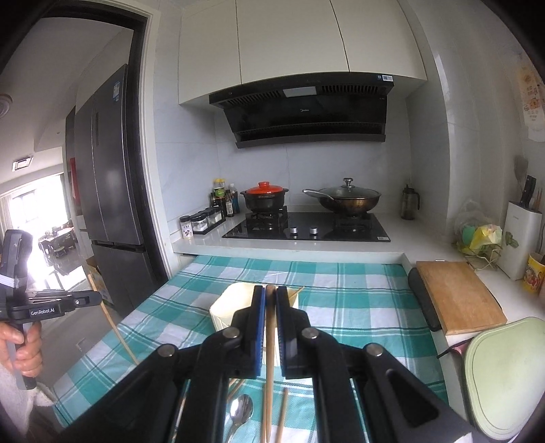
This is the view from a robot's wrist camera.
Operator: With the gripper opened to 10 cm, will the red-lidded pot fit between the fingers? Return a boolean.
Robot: false
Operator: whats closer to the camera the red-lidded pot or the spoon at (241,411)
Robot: spoon
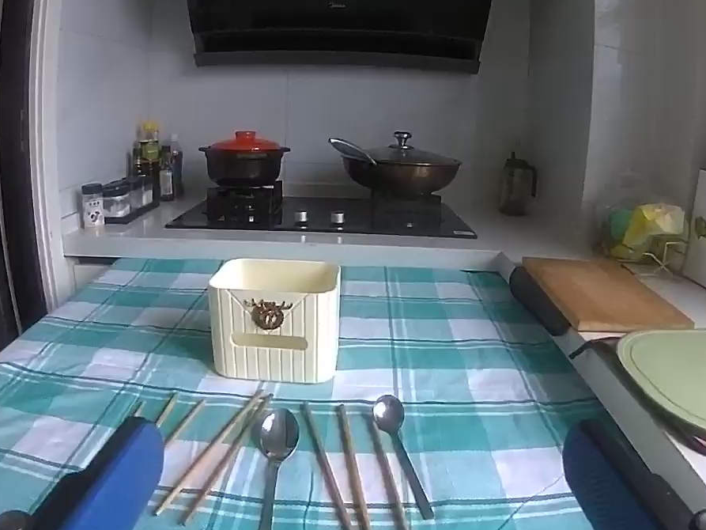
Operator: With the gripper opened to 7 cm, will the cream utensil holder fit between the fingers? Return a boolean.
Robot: false
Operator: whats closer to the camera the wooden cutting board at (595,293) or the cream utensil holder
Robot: cream utensil holder
